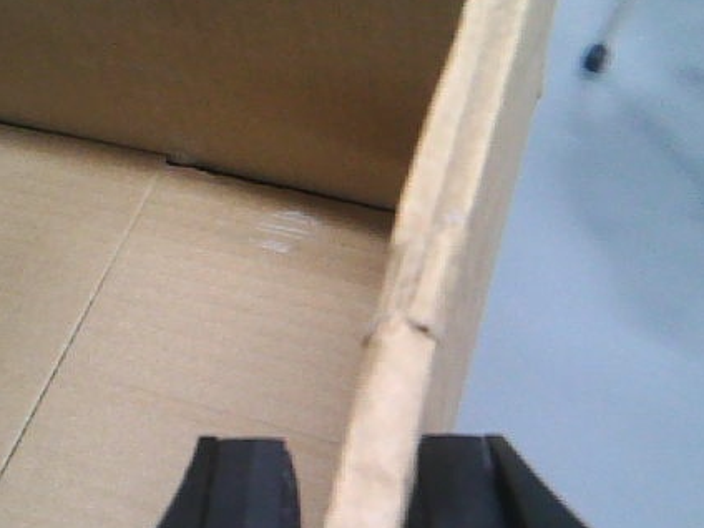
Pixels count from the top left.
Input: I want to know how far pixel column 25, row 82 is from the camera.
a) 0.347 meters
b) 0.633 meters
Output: a)
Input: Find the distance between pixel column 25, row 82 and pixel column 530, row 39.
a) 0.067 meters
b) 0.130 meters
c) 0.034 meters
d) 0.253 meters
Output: d)
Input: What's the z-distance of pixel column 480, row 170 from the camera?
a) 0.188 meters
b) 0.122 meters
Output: b)
